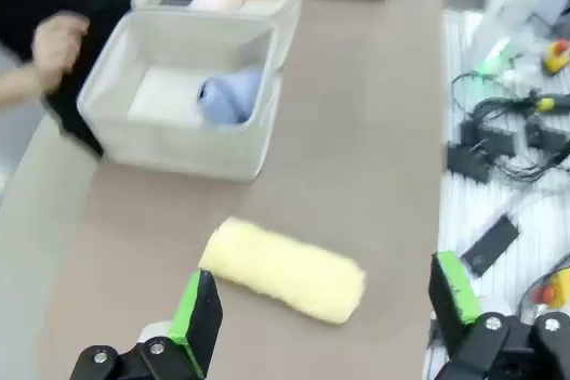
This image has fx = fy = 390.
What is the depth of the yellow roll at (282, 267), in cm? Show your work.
Physical span ≈ 21.7 cm
Edges: (210, 239), (360, 299)
Span in pixels = √((360 − 210)² + (299 − 239)²) = 162 px
Depth = focal length × physical span / span in pixels = 390 × 21.7 / 162 = 52.2 cm
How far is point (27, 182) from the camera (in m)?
1.592
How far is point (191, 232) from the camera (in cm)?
59.8
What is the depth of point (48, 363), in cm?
48.9
